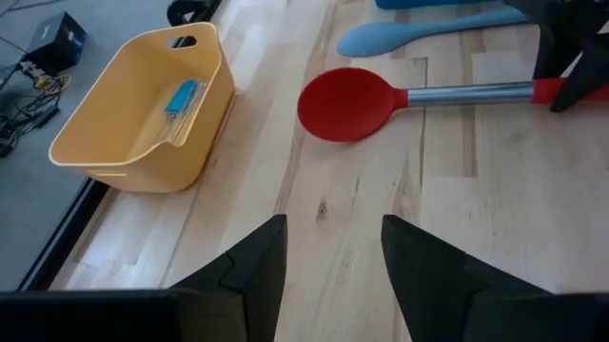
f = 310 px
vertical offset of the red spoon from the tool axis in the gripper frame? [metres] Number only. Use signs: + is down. -0.019
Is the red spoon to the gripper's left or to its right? right
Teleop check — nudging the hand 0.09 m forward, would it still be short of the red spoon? Yep.
